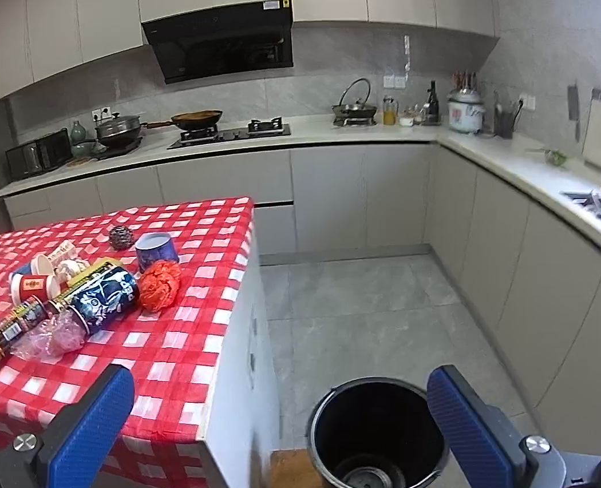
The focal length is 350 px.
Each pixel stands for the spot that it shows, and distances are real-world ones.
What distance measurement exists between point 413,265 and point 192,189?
4.623ft

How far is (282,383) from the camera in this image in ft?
4.560

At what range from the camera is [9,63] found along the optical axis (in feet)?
5.098

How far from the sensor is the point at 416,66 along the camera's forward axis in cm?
215.2

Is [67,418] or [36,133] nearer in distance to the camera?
[67,418]

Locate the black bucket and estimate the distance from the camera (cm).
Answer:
[376, 450], 64.0 cm

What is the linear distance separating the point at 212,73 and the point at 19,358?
6.993ft

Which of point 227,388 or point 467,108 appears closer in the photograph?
point 227,388

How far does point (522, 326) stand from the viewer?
1185 mm

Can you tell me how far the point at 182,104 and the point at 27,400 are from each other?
227.0 cm

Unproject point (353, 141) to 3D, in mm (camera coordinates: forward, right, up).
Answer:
(1865, 293, 566)

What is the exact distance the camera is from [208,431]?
31.3cm

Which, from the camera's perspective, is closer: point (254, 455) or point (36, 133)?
point (254, 455)

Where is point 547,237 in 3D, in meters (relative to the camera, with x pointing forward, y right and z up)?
(1.017, 0.869, 0.037)

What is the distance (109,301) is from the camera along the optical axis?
0.439m

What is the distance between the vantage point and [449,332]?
1.584 metres

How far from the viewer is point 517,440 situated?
7.0 centimetres

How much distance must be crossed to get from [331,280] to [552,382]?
4.378 feet
